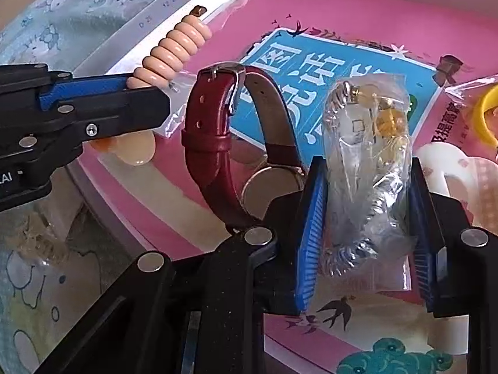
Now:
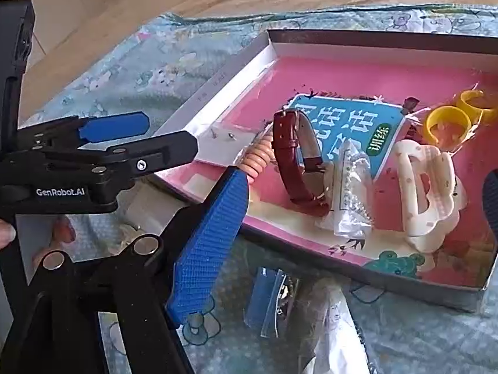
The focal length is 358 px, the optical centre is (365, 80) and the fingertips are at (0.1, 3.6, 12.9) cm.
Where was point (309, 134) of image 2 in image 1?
[274, 102]
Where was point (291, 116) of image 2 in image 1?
[227, 81]
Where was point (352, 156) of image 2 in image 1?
[350, 144]
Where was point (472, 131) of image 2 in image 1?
out of view
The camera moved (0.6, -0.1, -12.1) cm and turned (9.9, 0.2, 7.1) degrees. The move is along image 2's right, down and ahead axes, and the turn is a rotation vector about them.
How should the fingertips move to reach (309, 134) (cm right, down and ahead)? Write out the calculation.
Match in image 1: (274, 102)
Lens distortion: small
Without the rotation = (274, 102) rotated by (-9.9, -0.2, -7.1) degrees = (277, 177)
Shift in y = 177 − 134 = 43 px
Pixels from centre = 177 − 80 = 97 px
Depth = (focal length × move down − pixels from centre × move ahead) ÷ shift = (358 × (-0.1) − 97 × (-12.1)) ÷ 43 = (-35.8 − (-1173.7)) ÷ 43 = 1137.9 ÷ 43 = 26.5 cm
Right of the camera = (x − centre x) × depth ÷ focal length = (309 − 365) × 26.5 ÷ 358 = -4.1 cm
Down from the camera = (y − centre y) × depth ÷ focal length = (134 − 80) × 26.5 ÷ 358 = 4.0 cm
From the fingertips = (right, down, depth) − fingertips = (-4.1, 4.0, 26.5) − (0.1, 3.6, 12.9) = (-4.2, 0.4, 13.6) cm
Between the fingers? no
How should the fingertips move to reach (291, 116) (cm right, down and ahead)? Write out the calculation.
Match in image 1: (227, 81)
Lens distortion: small
Without the rotation = (227, 81) rotated by (-9.9, -0.2, -7.1) degrees = (228, 161)
Shift in x = 228 − 291 = -63 px
Pixels from centre = 228 − 365 = -137 px
Depth = (focal length × move right − pixels from centre × move ahead) ÷ shift = (358 × 0.6 − (-137) × (-12.1)) ÷ (-63) = (214.8 − 1657.7) ÷ (-63) = -1442.9 ÷ (-63) = 22.9 cm
Right of the camera = (x − centre x) × depth ÷ focal length = (291 − 365) × 22.9 ÷ 358 = -4.7 cm
Down from the camera = (y − centre y) × depth ÷ focal length = (116 − 80) × 22.9 ÷ 358 = 2.3 cm
From the fingertips = (right, down, depth) − fingertips = (-4.7, 2.3, 22.9) − (0.1, 3.6, 12.9) = (-4.8, -1.3, 10.0) cm
Between the fingers? no
